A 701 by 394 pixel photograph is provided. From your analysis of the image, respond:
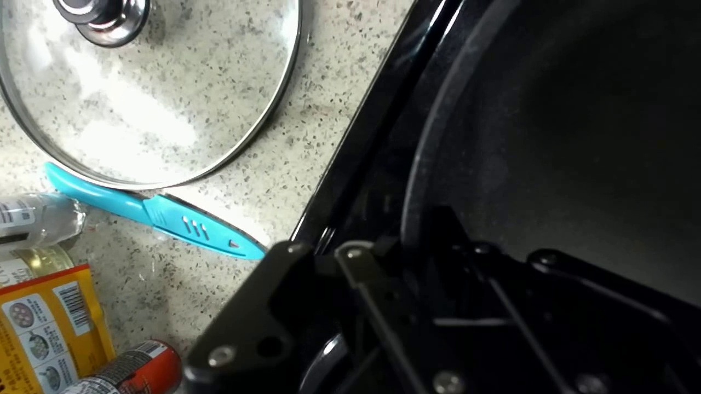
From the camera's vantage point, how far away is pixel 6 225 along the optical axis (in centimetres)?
26.9

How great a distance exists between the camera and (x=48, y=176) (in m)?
0.323

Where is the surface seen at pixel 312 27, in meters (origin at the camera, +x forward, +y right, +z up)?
(0.290, -0.029, 0.123)

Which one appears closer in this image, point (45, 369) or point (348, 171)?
point (348, 171)

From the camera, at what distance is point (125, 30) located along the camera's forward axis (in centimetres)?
27.7

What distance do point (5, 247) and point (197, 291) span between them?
0.423 feet

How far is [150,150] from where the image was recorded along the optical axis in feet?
1.042

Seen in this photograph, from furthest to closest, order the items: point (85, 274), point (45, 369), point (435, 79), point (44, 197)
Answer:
point (85, 274)
point (44, 197)
point (45, 369)
point (435, 79)

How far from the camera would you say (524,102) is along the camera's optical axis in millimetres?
161

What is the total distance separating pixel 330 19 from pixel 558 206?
7.98 inches

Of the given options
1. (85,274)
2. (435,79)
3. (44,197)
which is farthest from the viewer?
(85,274)

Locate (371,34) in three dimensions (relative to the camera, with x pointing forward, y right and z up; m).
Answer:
(0.283, 0.013, 0.115)

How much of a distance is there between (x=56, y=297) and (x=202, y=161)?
0.150 m

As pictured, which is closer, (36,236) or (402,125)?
(402,125)

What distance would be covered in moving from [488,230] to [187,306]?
0.252 metres

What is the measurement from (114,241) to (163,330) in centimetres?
8.4

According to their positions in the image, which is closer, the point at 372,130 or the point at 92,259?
the point at 372,130

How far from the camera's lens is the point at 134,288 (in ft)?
1.081

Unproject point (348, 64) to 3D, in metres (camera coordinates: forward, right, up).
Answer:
(0.287, -0.003, 0.096)

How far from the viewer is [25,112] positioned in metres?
0.332

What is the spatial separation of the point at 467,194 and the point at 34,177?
1.179ft

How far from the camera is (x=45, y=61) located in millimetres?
327

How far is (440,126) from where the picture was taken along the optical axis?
5.35 inches
